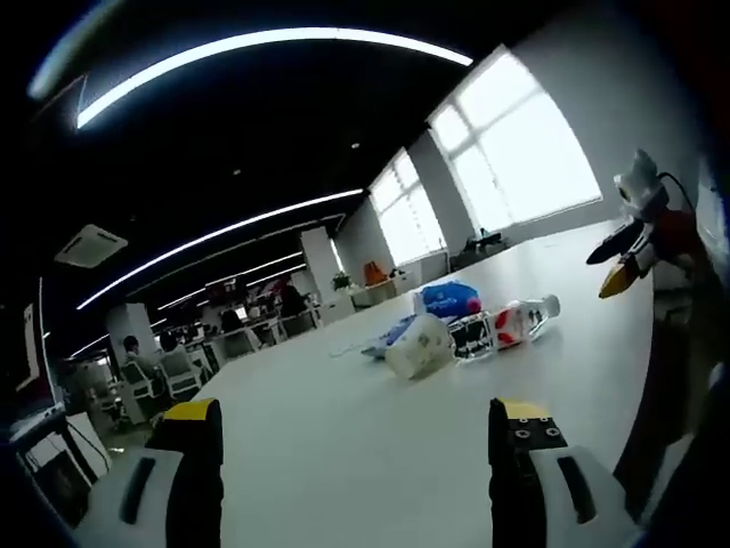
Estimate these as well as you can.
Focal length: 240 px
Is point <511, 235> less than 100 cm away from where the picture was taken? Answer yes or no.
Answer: no
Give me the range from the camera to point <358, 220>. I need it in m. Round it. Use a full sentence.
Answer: Measured from the camera, point <358, 220> is 6.07 m away.
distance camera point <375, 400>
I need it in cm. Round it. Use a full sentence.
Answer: The depth of point <375, 400> is 32 cm.
